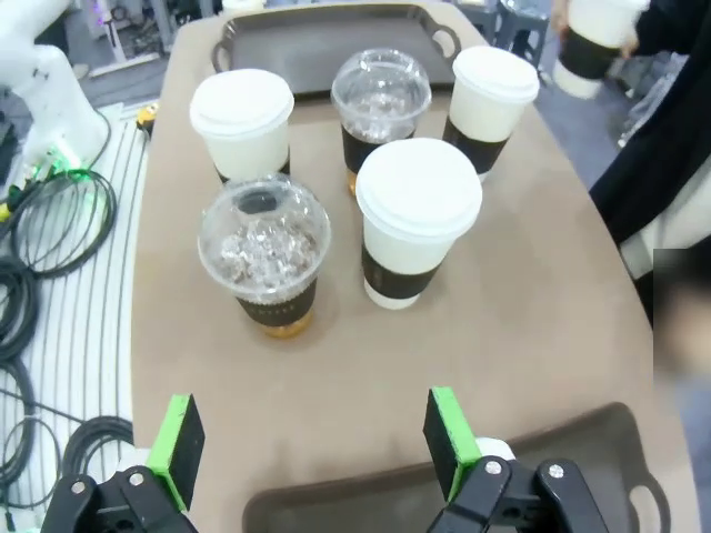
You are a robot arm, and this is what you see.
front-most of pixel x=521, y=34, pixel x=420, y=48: pixel x=420, y=48
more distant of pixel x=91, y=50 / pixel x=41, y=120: pixel x=91, y=50
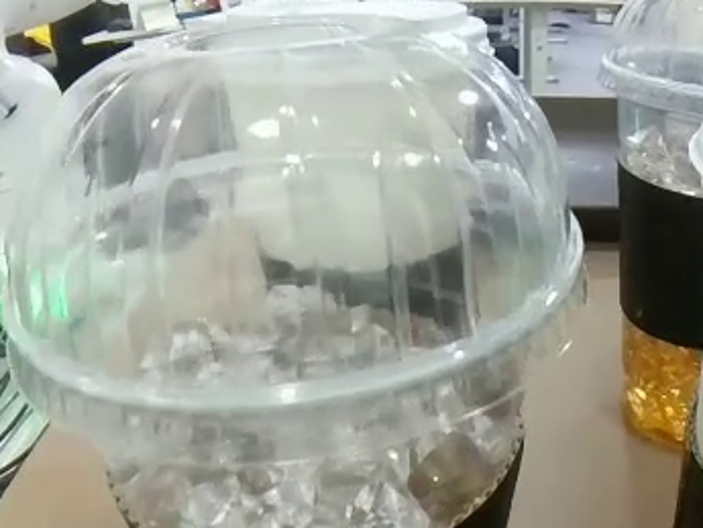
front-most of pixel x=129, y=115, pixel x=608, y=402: pixel x=129, y=115
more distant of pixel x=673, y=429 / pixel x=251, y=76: pixel x=673, y=429
